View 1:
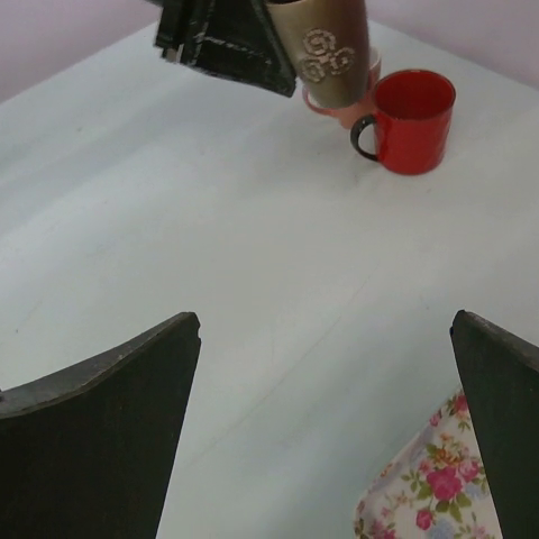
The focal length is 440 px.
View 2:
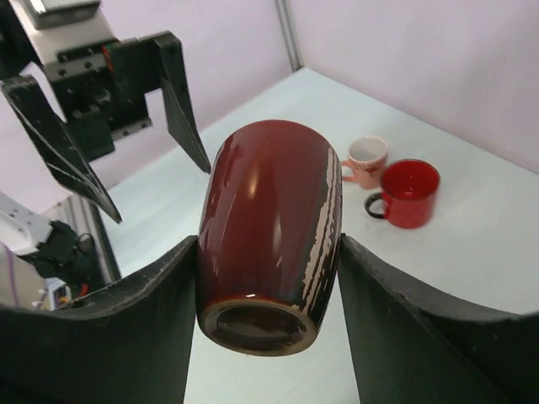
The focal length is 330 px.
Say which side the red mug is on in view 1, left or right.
right

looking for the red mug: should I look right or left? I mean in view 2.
right

